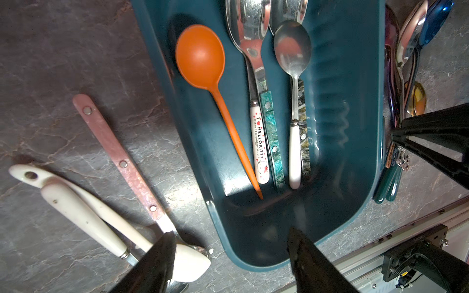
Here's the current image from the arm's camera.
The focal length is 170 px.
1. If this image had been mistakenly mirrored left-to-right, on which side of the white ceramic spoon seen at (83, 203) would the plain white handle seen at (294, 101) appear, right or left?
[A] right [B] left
[B] left
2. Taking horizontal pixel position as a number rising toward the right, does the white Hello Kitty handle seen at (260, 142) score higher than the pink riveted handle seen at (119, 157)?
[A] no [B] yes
[B] yes
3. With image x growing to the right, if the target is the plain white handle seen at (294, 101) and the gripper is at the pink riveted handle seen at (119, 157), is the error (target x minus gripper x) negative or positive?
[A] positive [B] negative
[A] positive
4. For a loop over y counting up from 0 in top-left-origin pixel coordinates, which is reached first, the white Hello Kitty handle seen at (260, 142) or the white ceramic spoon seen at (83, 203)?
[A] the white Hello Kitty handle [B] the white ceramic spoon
[A] the white Hello Kitty handle
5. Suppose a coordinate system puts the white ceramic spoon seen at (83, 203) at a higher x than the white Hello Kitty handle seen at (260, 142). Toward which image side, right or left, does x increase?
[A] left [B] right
[A] left
